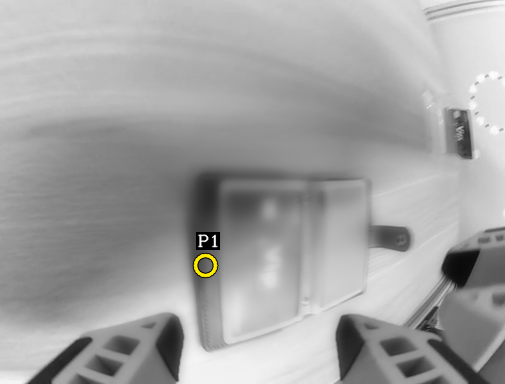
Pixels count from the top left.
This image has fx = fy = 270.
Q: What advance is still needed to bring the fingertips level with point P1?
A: Approx. 45 millimetres.
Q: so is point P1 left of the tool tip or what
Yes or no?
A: Yes
